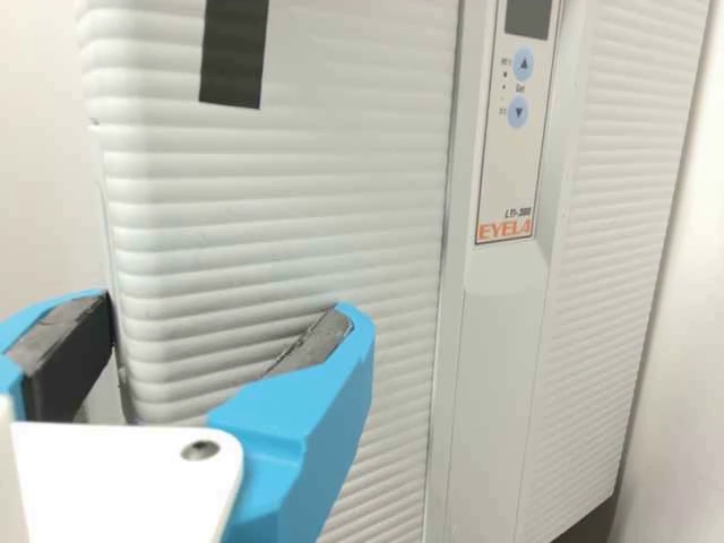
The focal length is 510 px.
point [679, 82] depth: 36 cm.
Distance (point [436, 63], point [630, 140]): 18 cm.
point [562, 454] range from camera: 38 cm.
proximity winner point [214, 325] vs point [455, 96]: Point [214, 325].
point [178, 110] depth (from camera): 18 cm.
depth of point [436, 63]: 23 cm.
